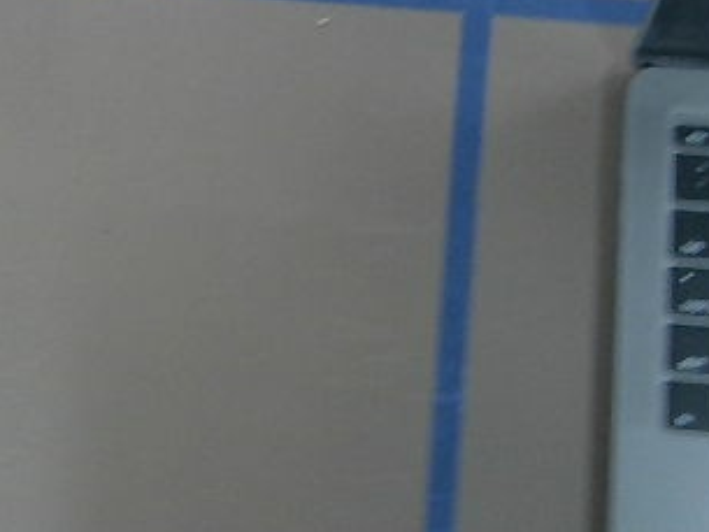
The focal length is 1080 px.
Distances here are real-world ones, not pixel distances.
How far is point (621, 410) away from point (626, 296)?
0.037 metres

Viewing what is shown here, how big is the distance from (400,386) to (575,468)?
0.207 feet

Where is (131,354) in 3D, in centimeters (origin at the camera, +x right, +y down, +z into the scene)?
(-7.8, 3.1, 37.6)

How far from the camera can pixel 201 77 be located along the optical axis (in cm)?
37.1

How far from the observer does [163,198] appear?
0.373 meters

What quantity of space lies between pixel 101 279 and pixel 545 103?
0.540ft

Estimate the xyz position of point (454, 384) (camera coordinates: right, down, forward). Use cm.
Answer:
(3.3, 4.0, 37.9)

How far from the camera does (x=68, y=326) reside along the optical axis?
375 mm

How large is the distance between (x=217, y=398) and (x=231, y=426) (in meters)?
0.011

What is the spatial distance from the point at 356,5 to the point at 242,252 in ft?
0.309

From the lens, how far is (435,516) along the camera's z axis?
0.381 m

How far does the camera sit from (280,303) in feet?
1.233

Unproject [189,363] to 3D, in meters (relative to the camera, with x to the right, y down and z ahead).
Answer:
(-0.058, 0.034, 0.377)

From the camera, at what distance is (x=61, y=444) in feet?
1.239

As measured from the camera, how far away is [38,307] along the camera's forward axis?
37.4 cm

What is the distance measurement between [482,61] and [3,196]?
0.174 metres

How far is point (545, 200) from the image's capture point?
1.231ft

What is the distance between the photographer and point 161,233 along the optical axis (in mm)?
374
